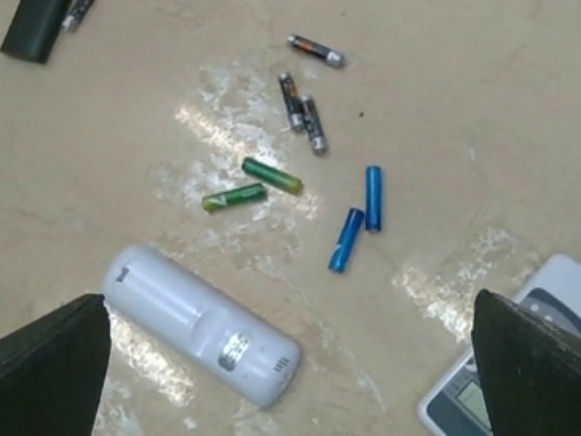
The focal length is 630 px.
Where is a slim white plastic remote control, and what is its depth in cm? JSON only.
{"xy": [203, 325], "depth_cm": 39.8}
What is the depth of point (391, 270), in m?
0.406
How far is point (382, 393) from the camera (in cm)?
38.9
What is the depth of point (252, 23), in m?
0.467
